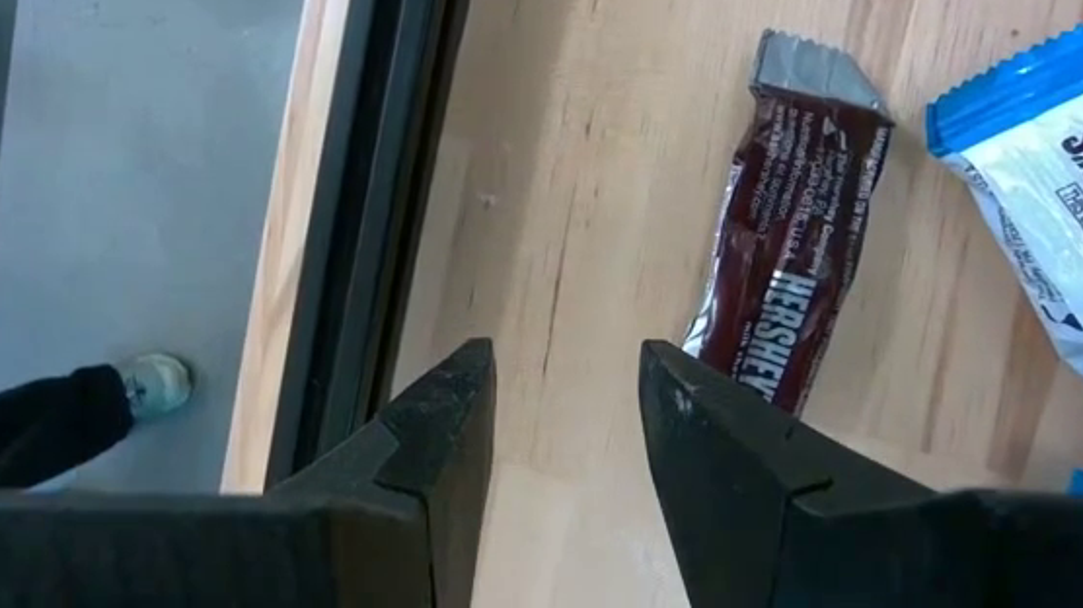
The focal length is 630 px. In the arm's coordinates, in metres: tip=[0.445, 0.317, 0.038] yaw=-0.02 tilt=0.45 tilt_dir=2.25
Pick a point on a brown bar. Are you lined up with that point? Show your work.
Brown bar: at (789, 267)
Going straight down, the gripper lands at: (610, 343)
Error right in the picture ~ 0.038 m
Error up in the picture ~ 0.018 m
Picture right, in the arm's axes = (cos(yaw), sin(yaw)) = (cos(-0.02), sin(-0.02)) = (1.000, -0.020)
Picture up, in the arm's axes = (-sin(yaw), cos(yaw)) = (0.020, 1.000)
Move = error right * picture right + error up * picture up = 0.038 * (1.000, -0.020) + 0.018 * (0.020, 1.000) = (0.038, 0.017) m
New position = tip + move = (0.445, 0.317) + (0.038, 0.017) = (0.483, 0.334) m
Length of the move = sqrt(0.038**2 + 0.017**2) = 0.042 m
Lined up (within 0.02 m)? 0.042 >= 0.02, so no
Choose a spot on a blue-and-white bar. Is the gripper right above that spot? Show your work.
Blue-and-white bar: at (1058, 182)
Going straight down, the gripper lands at: (610, 343)
Error right in the picture ~ 0.081 m
Error up in the picture ~ 0.033 m
Picture right, in the arm's axes = (cos(yaw), sin(yaw)) = (cos(-0.02), sin(-0.02)) = (1.000, -0.020)
Picture up, in the arm's axes = (-sin(yaw), cos(yaw)) = (0.020, 1.000)
Move = error right * picture right + error up * picture up = 0.081 * (1.000, -0.020) + 0.033 * (0.020, 1.000) = (0.082, 0.031) m
New position = tip + move = (0.445, 0.317) + (0.082, 0.031) = (0.527, 0.348) m
Length of the move = sqrt(0.082**2 + 0.031**2) = 0.088 m
Lined up (within 0.02 m)? 0.088 >= 0.02, so no
